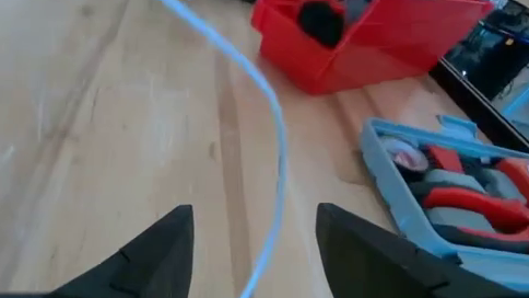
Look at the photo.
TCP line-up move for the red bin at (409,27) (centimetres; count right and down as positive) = +16.2, -5.7
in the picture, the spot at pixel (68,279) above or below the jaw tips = below
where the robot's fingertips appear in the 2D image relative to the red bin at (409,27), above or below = below
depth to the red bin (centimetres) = 32.6
